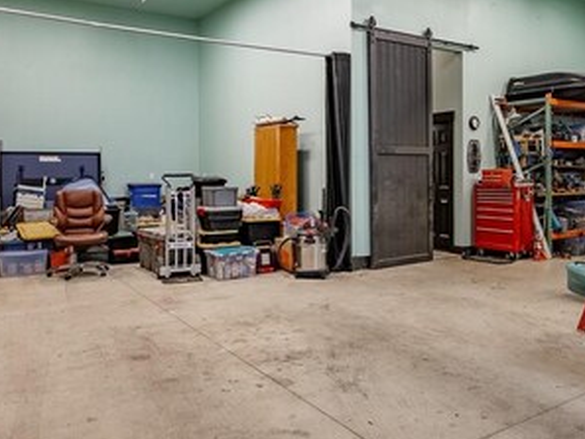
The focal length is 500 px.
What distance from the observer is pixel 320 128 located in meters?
6.57

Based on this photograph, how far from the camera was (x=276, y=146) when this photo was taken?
6.82 metres

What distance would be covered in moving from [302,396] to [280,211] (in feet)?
13.8

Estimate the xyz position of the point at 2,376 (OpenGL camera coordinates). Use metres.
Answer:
(-1.63, -0.88, -3.03)

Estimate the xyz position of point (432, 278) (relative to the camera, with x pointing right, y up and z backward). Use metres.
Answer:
(1.57, -0.63, -5.57)

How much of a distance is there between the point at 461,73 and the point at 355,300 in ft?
13.3

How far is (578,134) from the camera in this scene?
7.17 metres

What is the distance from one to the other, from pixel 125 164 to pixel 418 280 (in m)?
6.10

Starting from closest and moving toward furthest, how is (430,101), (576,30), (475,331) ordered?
(475,331) < (430,101) < (576,30)

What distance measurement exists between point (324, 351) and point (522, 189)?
4540mm

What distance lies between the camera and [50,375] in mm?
3043

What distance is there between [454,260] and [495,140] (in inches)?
78.4

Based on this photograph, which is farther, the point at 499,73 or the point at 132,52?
the point at 132,52

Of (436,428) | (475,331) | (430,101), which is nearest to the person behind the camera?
(436,428)

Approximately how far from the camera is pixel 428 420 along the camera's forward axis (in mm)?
2411

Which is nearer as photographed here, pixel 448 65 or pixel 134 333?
pixel 134 333

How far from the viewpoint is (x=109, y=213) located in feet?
22.6

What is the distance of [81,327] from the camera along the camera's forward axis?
155 inches

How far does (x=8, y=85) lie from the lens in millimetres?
8256

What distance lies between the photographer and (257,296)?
483cm

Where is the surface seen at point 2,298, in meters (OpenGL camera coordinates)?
(-2.65, -0.70, -4.86)

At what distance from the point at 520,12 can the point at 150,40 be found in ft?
21.3

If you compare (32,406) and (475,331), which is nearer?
(32,406)
